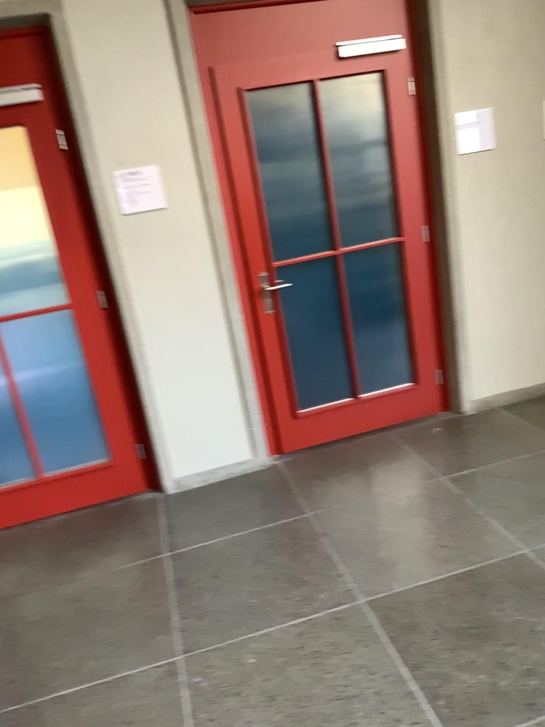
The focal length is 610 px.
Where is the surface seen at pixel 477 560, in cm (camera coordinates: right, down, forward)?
(80, 77, 240)

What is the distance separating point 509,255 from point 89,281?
7.82 feet

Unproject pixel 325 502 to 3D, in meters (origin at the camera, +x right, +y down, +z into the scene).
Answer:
(0.26, 0.68, 3.01)

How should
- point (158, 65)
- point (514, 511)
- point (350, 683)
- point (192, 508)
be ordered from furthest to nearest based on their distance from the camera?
point (192, 508)
point (158, 65)
point (514, 511)
point (350, 683)

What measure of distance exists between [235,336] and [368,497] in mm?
1086

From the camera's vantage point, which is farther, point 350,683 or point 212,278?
point 212,278

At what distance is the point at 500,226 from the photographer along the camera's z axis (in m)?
3.55

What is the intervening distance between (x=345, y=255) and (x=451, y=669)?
7.18 ft

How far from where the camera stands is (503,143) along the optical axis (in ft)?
11.3

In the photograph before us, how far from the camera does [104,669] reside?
2.17m

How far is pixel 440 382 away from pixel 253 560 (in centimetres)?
173

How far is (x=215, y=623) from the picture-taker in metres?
2.30

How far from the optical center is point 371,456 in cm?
340

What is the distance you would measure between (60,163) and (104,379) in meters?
1.09

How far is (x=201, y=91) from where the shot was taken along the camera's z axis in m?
3.02

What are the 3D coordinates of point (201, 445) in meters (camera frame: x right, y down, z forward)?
(-0.39, 0.46, 3.41)

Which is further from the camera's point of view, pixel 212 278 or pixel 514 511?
pixel 212 278

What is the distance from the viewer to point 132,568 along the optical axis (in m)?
2.73

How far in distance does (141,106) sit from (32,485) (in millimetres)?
2043

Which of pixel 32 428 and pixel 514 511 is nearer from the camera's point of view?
pixel 514 511

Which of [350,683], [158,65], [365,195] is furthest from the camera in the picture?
[365,195]

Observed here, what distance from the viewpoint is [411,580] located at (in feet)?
7.72

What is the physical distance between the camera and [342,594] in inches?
92.1
